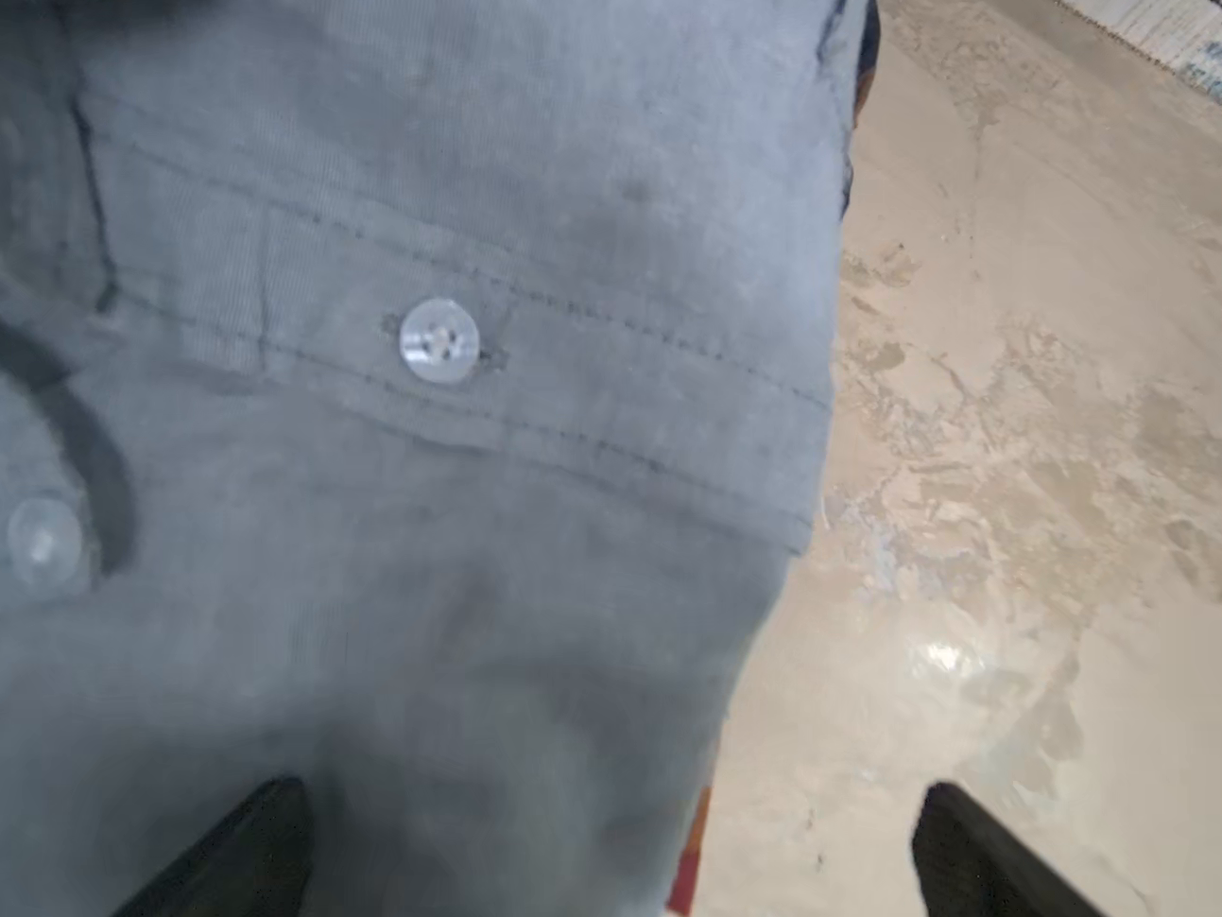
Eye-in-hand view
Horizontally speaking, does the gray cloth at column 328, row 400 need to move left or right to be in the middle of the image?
right
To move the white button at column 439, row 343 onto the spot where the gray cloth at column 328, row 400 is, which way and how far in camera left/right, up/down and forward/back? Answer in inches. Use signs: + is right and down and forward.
-0.7, 0.4, -0.1
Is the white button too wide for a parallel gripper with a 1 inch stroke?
no
